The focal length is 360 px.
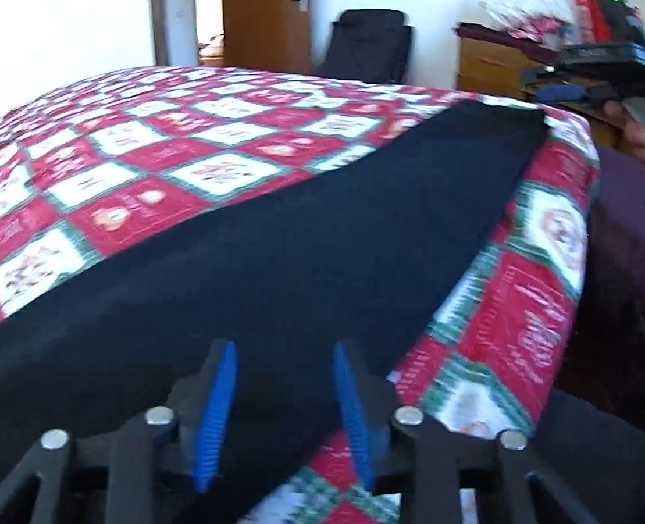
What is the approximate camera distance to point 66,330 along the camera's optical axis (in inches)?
5.47

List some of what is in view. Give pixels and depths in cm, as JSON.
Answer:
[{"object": "quilt", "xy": [152, 205], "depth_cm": 26.0}]

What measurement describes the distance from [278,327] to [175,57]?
451.9 centimetres

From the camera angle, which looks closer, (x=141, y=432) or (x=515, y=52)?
(x=141, y=432)

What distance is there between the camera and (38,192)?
29.2cm

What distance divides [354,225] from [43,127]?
2.296ft

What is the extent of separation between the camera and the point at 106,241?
219 mm

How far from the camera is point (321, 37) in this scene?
2.203 m

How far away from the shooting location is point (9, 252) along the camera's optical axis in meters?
0.209

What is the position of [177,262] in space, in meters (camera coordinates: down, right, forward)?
(0.000, -0.082, 0.190)

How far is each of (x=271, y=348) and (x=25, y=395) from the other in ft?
0.390

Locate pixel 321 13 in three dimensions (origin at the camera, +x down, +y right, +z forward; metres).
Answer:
(-1.769, 0.044, 2.101)

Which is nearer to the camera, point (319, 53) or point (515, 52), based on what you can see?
point (515, 52)

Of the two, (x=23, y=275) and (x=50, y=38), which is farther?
(x=50, y=38)

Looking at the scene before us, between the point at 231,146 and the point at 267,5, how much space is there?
8.469ft

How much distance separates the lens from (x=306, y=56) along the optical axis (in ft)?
7.469

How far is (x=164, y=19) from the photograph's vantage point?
124.38 inches

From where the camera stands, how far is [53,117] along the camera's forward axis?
575mm
